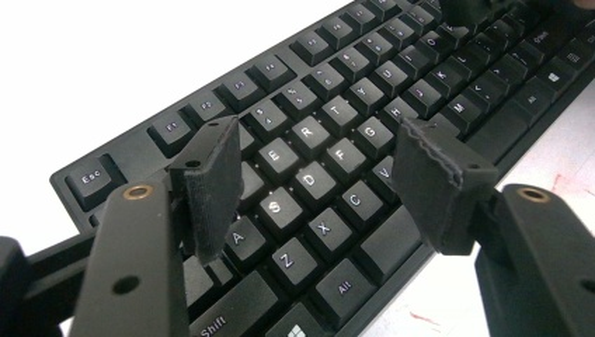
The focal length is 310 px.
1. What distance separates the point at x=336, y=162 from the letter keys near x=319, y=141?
approx. 1.2 cm
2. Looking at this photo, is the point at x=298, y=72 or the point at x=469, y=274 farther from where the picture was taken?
the point at x=298, y=72
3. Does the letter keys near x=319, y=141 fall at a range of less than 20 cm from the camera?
yes
